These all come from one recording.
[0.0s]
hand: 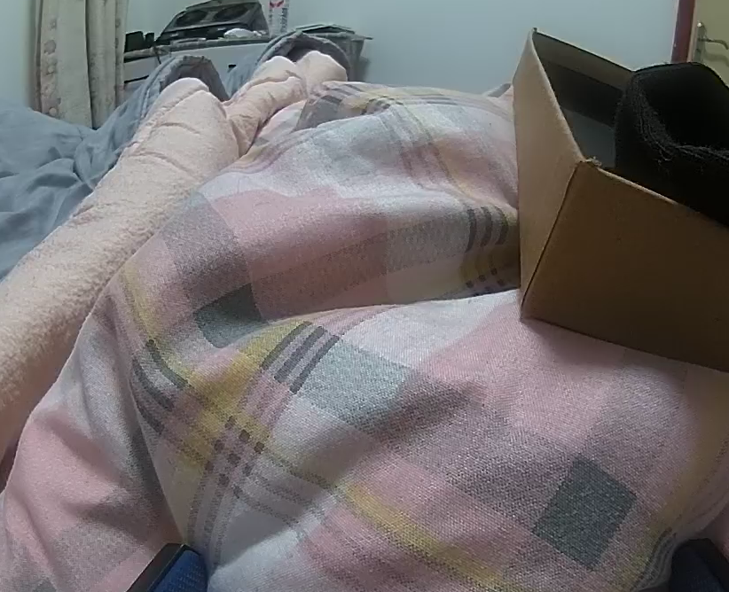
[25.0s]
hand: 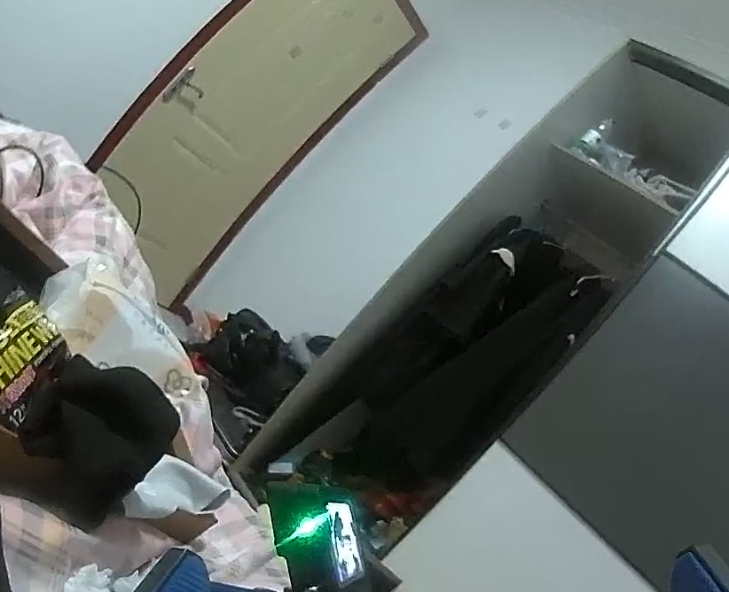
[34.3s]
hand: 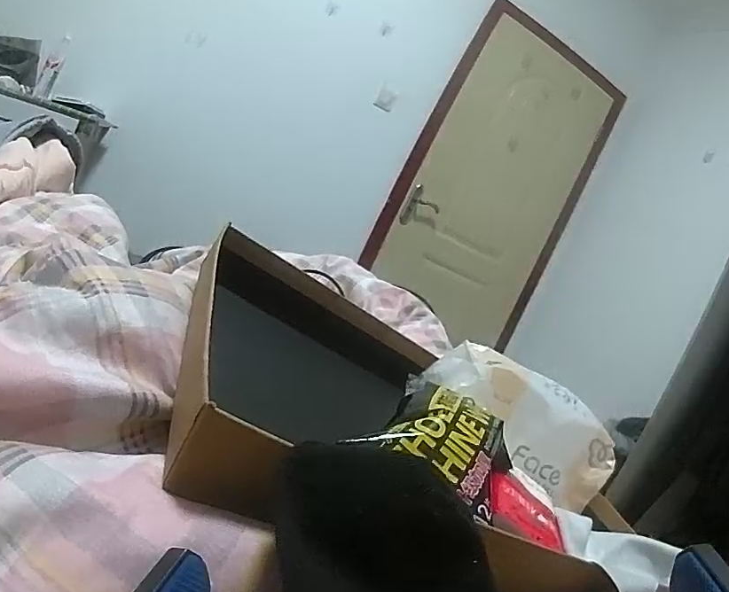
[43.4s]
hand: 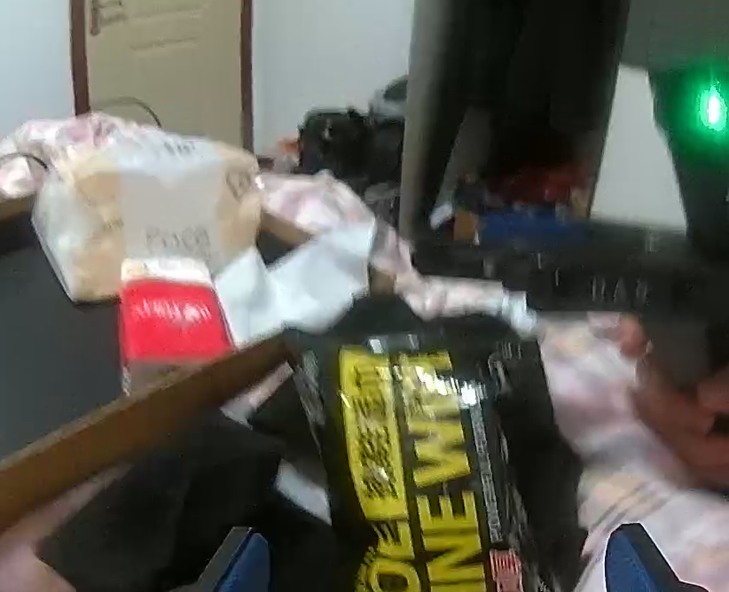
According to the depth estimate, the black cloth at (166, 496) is 15.1 cm from the camera.
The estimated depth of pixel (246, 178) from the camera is 34.3 cm.
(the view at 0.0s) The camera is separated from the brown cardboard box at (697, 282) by 8.4 cm.
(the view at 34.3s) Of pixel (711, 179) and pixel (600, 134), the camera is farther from pixel (600, 134).
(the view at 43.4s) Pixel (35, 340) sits 25.7 cm from the camera.
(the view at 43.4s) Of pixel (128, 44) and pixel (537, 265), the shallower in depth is pixel (537, 265).
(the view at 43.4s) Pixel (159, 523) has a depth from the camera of 14.2 cm.
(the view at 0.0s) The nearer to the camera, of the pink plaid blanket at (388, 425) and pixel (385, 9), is the pink plaid blanket at (388, 425).
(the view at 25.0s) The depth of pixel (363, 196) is 239.6 cm.
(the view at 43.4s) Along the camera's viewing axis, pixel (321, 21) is 207.8 cm out.
